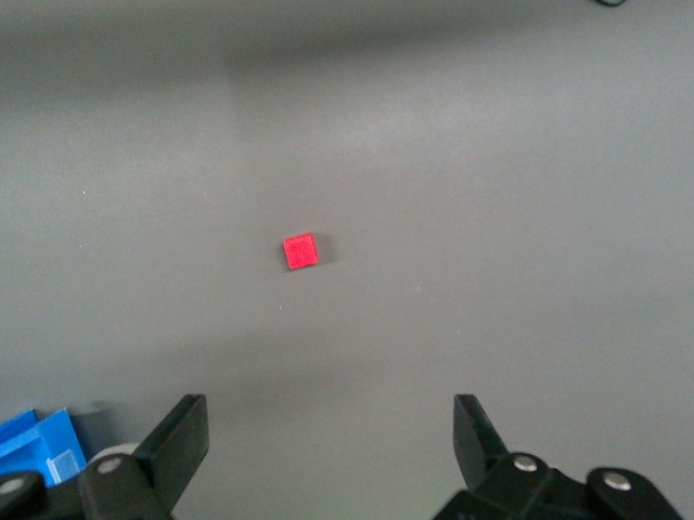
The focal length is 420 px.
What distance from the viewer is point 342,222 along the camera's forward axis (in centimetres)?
56.3

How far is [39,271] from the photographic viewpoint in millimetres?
552

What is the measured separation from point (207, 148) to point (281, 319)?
245mm

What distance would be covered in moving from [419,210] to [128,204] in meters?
0.383

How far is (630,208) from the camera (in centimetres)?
58.0

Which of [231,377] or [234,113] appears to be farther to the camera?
[231,377]

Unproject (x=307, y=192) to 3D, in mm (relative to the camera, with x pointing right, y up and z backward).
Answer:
(-56, 92, -555)

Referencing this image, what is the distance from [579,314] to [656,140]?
260 millimetres

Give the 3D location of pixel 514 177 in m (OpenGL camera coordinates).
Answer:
(0.223, 0.114, -0.566)

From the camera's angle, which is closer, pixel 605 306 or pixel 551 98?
pixel 551 98

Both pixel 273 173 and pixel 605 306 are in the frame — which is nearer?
pixel 273 173

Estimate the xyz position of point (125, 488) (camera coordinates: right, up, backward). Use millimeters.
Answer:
(-51, -52, -95)

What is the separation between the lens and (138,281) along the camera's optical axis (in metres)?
0.561

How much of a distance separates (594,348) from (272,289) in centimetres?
47.3

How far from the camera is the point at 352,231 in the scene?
0.566 metres

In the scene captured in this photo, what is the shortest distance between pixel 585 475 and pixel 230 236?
0.639 meters

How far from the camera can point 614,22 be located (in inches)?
21.33

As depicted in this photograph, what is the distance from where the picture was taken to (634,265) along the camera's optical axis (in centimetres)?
59.3

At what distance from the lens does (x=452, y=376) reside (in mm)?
604

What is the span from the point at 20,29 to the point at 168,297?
1.216ft

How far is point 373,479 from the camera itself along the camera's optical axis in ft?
2.043
